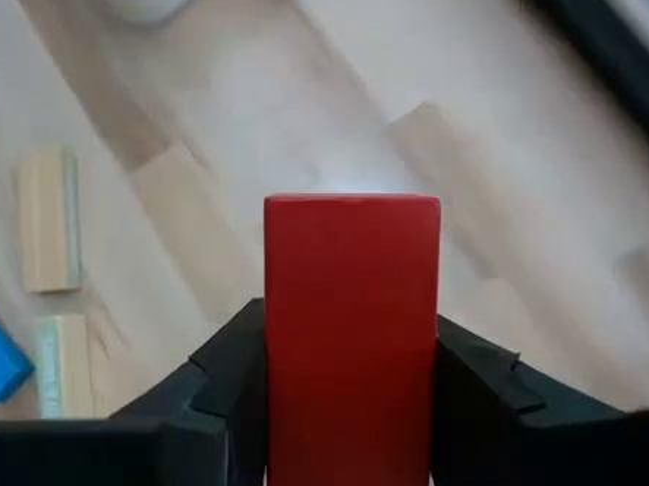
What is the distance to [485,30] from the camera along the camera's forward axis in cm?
25.1

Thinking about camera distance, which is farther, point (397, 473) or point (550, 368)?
point (550, 368)

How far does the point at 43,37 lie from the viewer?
26.4 centimetres

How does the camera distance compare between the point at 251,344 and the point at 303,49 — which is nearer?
the point at 251,344

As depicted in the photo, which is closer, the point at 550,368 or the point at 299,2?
the point at 550,368

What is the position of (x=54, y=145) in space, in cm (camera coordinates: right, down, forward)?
(-15.1, -5.4, 25.4)

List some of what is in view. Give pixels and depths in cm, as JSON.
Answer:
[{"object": "red block", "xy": [352, 325], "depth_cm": 8.3}]

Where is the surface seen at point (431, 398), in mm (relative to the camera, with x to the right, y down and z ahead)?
(19, 28, 85)

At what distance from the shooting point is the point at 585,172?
0.789ft

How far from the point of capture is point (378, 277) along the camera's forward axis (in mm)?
82

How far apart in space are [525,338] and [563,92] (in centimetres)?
12.5

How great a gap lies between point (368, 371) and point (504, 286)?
0.17 meters

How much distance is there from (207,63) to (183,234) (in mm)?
96

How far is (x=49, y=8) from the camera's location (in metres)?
0.27

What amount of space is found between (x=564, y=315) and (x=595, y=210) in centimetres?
5.4

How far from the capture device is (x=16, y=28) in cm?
26.5

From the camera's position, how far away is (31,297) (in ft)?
0.81

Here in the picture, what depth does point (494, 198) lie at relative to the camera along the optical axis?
0.24 meters
